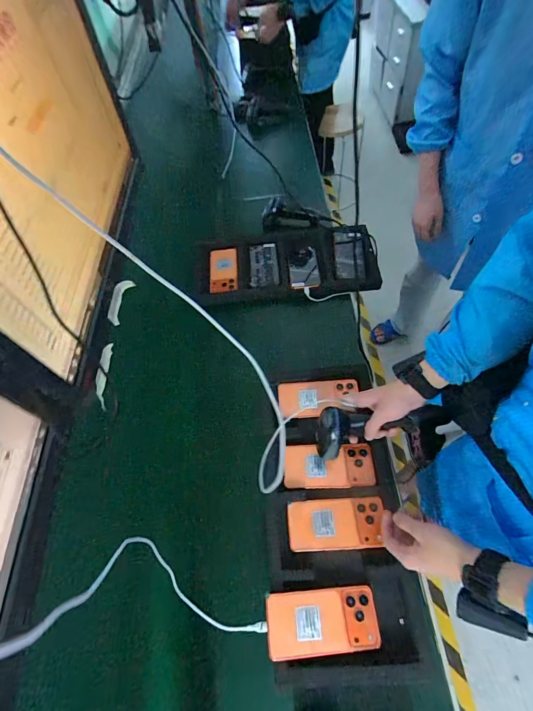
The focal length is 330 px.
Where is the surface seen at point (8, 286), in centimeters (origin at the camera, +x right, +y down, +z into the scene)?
(-16.9, -4.5, 21.9)

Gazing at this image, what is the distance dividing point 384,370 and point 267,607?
1.188 meters

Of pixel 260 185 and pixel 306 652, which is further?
pixel 260 185

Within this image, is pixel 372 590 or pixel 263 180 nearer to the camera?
pixel 372 590

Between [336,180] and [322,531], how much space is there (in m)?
1.755

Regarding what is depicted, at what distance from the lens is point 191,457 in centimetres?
55.4

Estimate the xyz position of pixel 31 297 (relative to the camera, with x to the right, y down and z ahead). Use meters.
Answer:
(-0.167, -0.041, 0.238)

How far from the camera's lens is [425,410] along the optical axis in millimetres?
540

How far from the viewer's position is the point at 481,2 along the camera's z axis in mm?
558

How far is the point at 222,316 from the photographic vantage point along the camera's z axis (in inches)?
33.95

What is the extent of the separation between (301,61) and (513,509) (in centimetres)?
140.6

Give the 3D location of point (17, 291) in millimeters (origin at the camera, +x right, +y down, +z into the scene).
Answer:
(-168, -43, 225)

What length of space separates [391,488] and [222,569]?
0.306 metres

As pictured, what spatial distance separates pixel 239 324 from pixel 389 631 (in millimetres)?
680

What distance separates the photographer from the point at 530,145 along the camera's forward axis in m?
0.654

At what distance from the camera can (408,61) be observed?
1510 millimetres

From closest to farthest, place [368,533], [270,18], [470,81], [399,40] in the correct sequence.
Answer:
[368,533], [470,81], [270,18], [399,40]

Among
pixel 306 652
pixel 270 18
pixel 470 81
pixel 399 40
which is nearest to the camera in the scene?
pixel 306 652

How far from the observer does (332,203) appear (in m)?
1.794

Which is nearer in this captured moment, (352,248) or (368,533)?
(368,533)

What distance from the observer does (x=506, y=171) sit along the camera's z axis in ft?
2.275

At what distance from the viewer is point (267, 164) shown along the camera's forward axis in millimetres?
1498

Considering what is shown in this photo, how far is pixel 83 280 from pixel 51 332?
0.066 meters
